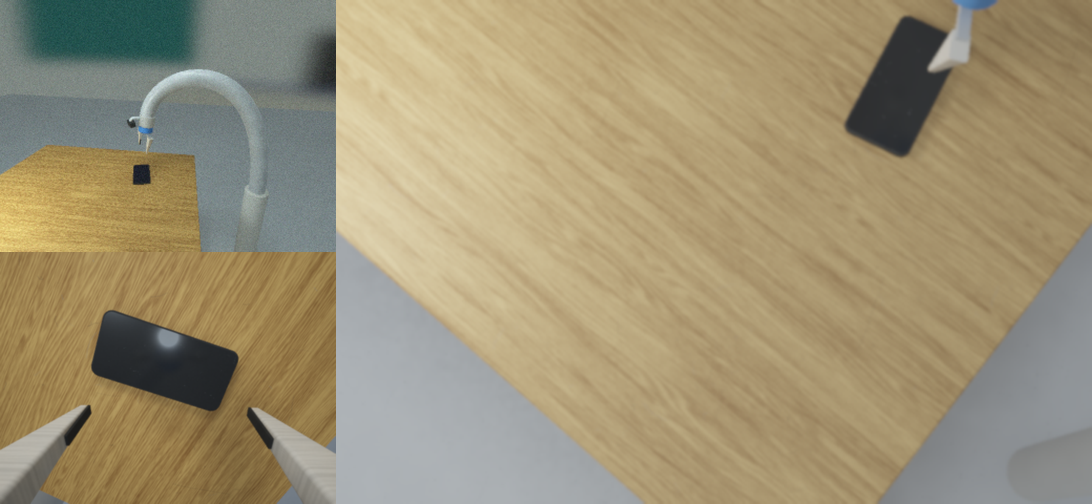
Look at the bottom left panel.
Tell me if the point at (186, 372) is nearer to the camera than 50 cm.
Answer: yes
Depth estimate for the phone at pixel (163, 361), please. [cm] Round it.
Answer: 23 cm
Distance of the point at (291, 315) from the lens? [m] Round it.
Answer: 0.22 m
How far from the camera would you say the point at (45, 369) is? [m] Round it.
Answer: 0.24 m
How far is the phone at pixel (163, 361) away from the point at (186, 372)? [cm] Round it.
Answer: 3 cm
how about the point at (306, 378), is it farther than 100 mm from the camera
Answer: yes
